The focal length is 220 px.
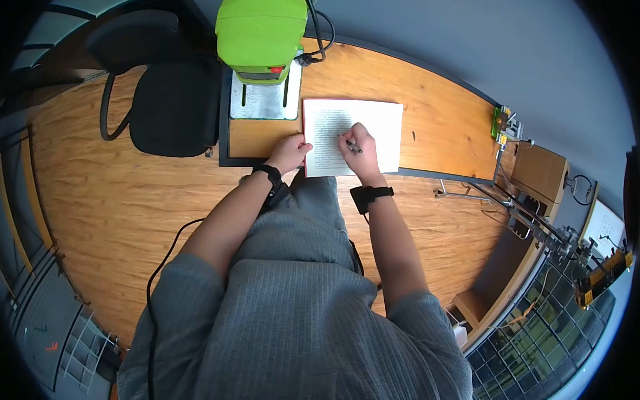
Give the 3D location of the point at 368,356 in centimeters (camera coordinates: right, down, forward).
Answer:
(6.0, 18.6, 20.2)

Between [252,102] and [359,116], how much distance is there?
0.278 meters

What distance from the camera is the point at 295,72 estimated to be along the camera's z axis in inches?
18.17

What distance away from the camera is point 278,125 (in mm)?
538

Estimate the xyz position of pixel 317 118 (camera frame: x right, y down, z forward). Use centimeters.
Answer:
(-0.5, -21.1, 53.4)

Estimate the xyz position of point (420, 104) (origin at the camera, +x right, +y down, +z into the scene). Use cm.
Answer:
(33.1, -30.9, 59.8)

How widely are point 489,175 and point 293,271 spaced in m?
1.041

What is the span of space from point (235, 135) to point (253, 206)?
9.60 inches

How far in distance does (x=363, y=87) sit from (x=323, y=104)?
13.2 cm

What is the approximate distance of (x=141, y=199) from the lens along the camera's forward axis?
1284 mm

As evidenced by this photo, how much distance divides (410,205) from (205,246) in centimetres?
185.0

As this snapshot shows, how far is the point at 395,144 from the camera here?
1.994 ft

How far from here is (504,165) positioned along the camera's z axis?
2.394m

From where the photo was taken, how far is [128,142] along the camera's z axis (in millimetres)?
1035

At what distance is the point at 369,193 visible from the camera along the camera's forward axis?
0.484 meters

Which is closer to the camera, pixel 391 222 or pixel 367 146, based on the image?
pixel 391 222

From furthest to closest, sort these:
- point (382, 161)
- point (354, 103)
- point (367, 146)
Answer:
1. point (382, 161)
2. point (354, 103)
3. point (367, 146)

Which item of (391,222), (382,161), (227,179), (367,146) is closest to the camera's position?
(391,222)

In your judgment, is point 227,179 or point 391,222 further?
point 227,179

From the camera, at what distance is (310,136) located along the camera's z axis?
0.554 m

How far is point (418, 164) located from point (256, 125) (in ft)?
1.761

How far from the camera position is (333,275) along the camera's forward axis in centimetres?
32.3

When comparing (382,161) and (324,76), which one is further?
(382,161)
